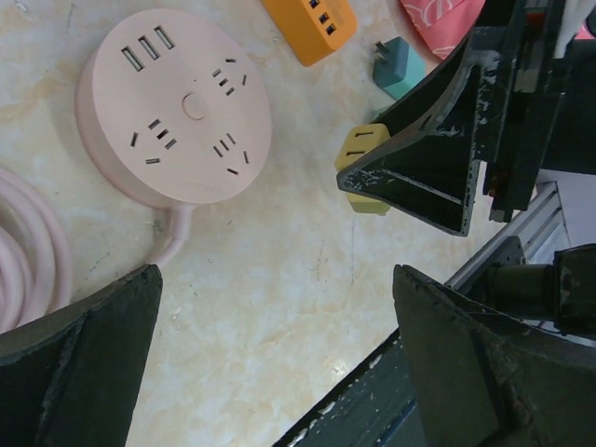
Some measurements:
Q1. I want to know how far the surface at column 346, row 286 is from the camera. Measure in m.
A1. About 0.332 m from the camera.

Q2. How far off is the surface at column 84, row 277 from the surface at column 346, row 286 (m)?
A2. ~0.201 m

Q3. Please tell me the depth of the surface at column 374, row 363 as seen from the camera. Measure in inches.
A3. The surface at column 374, row 363 sits about 13.5 in away.

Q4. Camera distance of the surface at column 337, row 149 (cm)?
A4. Its depth is about 33.8 cm.

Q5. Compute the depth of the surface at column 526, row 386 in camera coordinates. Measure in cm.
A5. The depth is 7.2 cm.

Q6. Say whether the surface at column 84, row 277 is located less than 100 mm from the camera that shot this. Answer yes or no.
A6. No

